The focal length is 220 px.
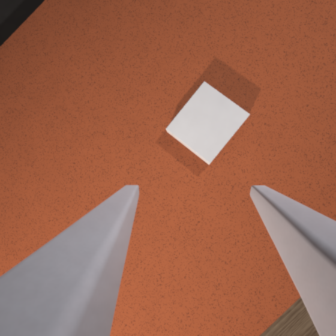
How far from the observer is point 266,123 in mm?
340

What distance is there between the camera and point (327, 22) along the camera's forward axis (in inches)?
13.45

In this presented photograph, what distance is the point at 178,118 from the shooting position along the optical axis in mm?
334

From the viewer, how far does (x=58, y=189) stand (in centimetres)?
37.0

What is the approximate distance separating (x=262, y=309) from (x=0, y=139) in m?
0.513

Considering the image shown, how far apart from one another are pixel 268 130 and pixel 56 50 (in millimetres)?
390

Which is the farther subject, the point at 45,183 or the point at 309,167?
the point at 45,183

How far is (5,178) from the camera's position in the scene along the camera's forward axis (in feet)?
1.255

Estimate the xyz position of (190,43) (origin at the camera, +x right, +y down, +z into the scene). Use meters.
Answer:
(0.037, -0.207, 0.364)

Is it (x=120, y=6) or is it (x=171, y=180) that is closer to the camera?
(x=171, y=180)

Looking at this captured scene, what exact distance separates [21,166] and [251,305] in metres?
0.434

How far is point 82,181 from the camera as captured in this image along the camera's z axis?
0.366 metres

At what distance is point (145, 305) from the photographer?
339 millimetres

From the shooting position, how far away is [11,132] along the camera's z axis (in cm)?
38.8

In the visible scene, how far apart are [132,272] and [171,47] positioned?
373mm

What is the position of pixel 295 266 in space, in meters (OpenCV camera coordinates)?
(0.035, 0.027, 0.060)
